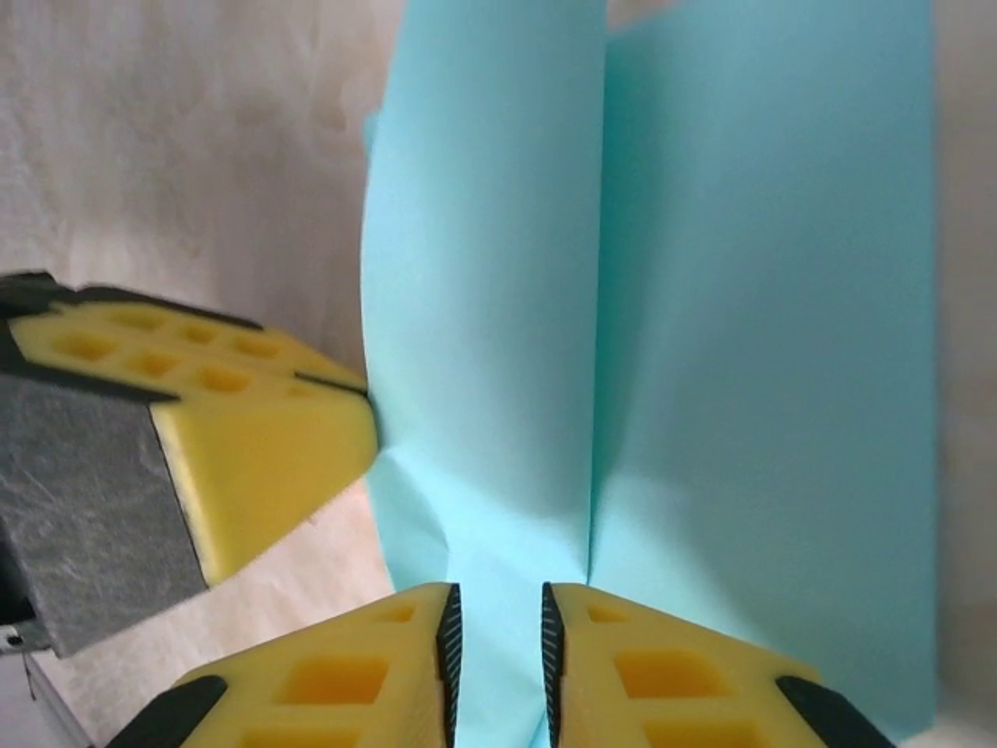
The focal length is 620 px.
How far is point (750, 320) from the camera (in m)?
0.09
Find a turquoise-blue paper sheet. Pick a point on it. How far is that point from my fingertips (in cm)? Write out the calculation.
Where the fingertips would meet: at (502, 612), depth: about 9.3 cm
Turquoise-blue paper sheet: at (648, 264), depth: about 9.8 cm
Forward = object depth - fingertip depth = 9.8 - 9.3 = 0.5 cm
Right of the fingertips: about 2.3 cm
Down from the fingertips: about -5.4 cm
Total distance = sqrt(forward^2 + right^2 + down^2) = sqrt(0.5^2 + 2.3^2 + (-5.4)^2) = 5.9 cm
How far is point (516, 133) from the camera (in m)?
0.10
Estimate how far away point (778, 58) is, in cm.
8.0
